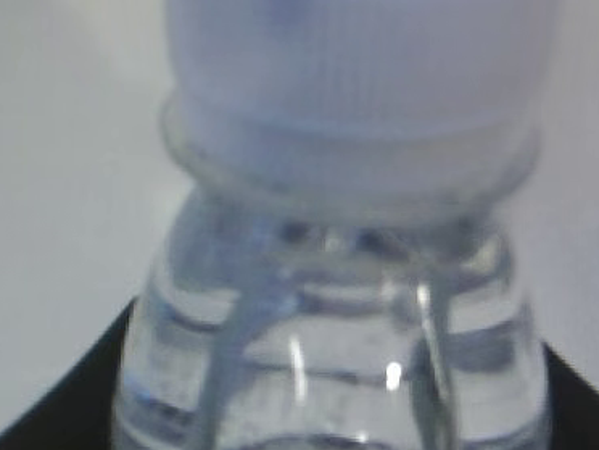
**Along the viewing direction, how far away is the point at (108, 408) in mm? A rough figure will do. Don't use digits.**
ninety millimetres

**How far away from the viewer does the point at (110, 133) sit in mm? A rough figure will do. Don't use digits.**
two hundred eighty-six millimetres

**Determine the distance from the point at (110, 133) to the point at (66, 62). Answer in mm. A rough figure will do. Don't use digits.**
thirty millimetres

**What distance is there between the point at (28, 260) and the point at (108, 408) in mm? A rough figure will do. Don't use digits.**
two hundred twenty-three millimetres

